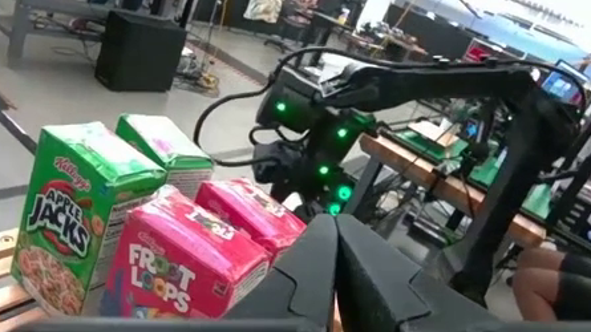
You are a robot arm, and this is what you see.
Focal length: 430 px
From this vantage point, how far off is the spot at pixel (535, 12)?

443 centimeters

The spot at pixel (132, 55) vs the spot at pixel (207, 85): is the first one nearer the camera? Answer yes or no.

yes

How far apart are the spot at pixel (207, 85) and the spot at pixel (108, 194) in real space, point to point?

412 centimeters

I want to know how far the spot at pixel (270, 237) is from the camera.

26 centimeters

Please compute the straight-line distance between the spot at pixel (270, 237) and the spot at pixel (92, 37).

374 centimeters

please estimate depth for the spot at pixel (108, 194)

25 centimeters

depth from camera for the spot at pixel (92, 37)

345 centimeters

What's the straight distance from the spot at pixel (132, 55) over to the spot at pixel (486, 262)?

323 centimeters

